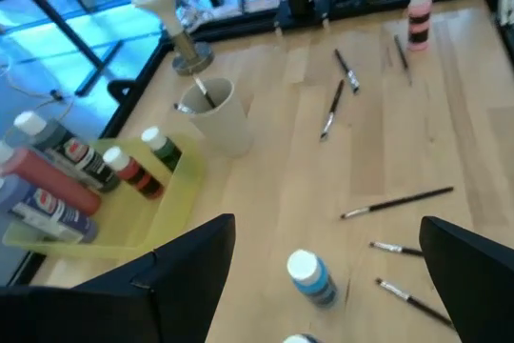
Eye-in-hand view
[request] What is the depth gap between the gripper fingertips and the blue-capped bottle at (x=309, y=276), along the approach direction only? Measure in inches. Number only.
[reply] 4.7
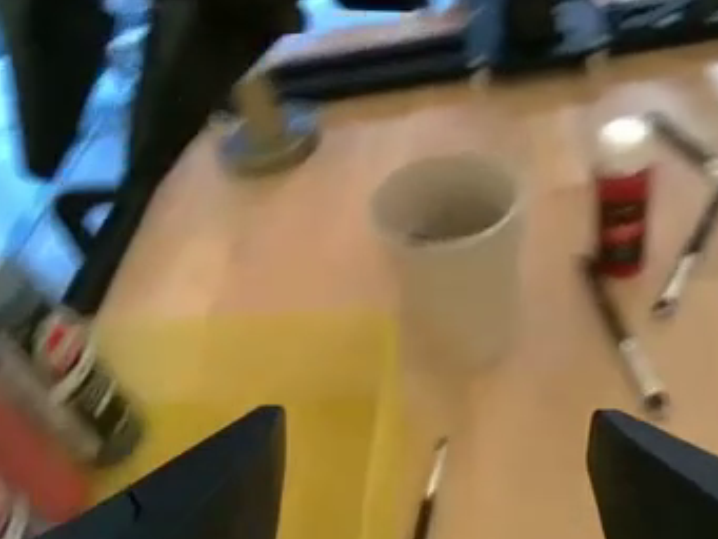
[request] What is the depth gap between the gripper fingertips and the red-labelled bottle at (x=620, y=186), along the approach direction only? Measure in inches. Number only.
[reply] 11.6
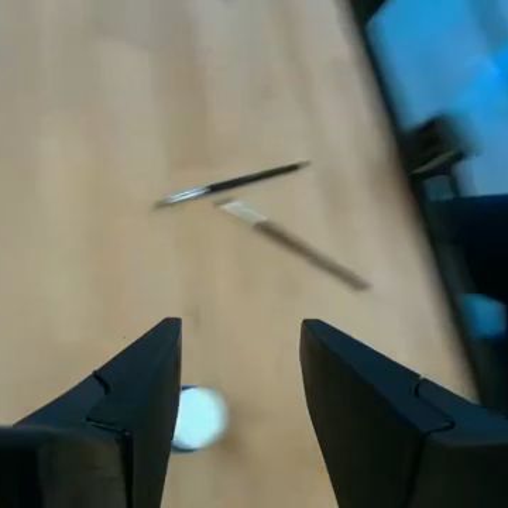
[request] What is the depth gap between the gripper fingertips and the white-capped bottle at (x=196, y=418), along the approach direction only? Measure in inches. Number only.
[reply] 3.1
